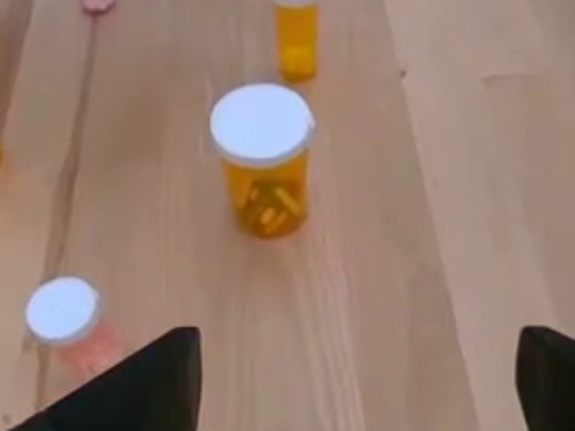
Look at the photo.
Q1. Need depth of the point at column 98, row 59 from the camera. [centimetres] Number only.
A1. 42.6

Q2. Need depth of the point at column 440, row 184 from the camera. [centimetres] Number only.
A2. 35.6

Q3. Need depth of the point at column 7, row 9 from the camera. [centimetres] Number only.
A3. 46.0

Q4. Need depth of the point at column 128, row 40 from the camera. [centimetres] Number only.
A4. 43.6

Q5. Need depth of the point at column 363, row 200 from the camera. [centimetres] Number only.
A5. 35.2

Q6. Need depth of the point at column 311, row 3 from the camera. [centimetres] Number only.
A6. 36.2

